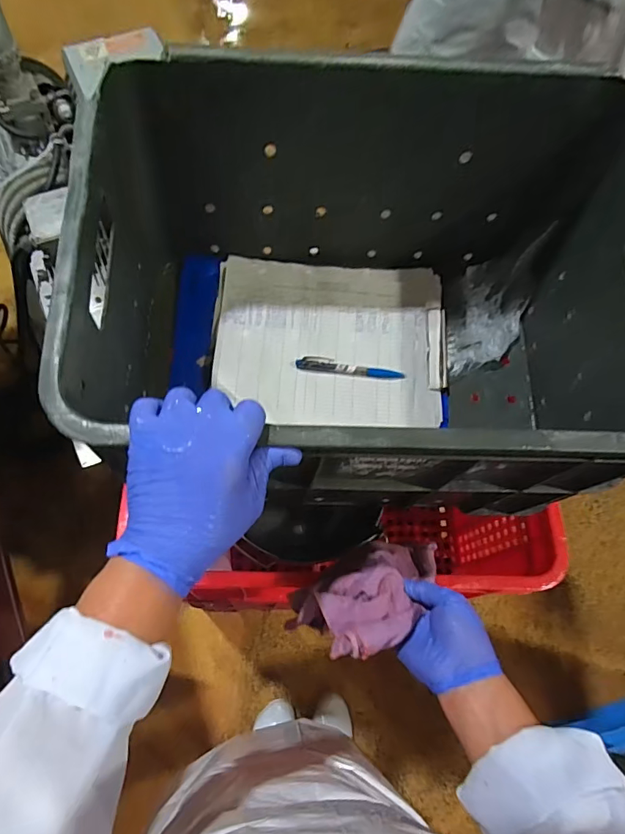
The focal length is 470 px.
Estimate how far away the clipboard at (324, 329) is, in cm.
59.4
